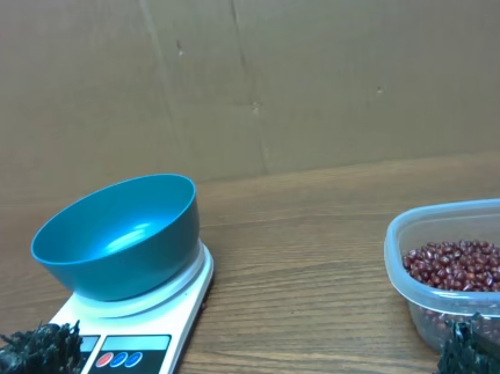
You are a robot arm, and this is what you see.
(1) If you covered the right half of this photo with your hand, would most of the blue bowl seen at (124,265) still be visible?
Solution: yes
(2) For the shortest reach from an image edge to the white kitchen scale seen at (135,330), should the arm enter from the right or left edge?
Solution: left
